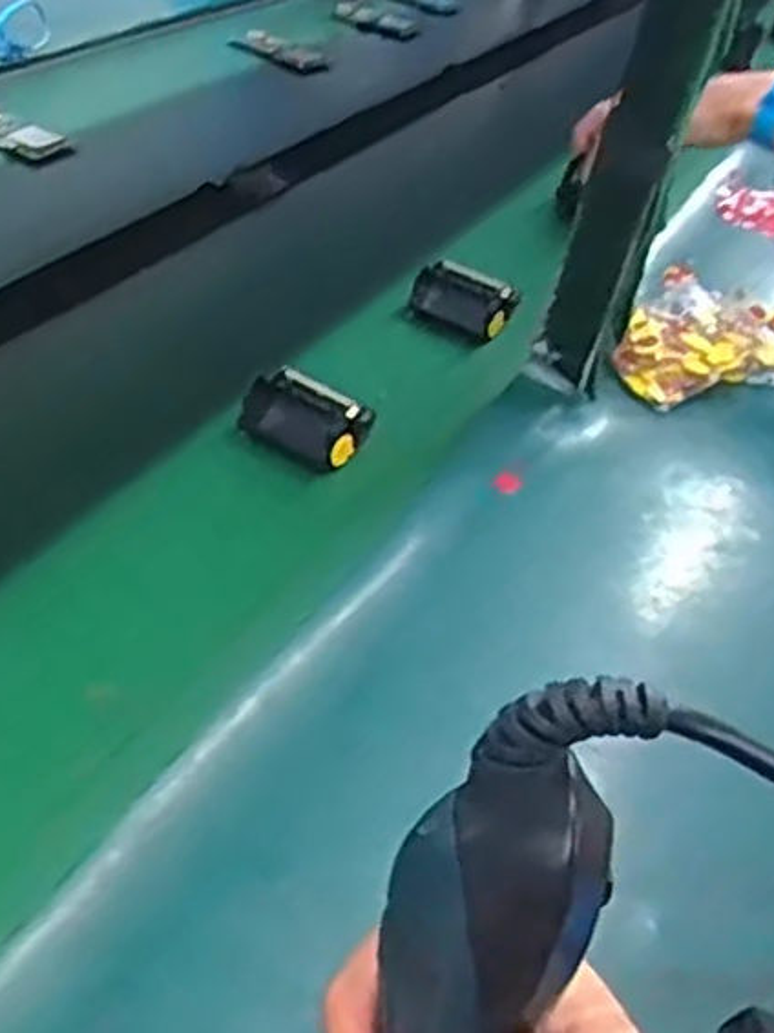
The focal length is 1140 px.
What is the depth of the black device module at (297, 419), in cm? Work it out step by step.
Edge pixels: (248, 390), (359, 449)
Physical size ≈ 7.8 cm
Apparent size = √((359 - 248)² + (449 - 390)²) = 126 px
Depth = focal length × physical size / apparent size = 1140 × 7.8 / 126 = 70.6 cm
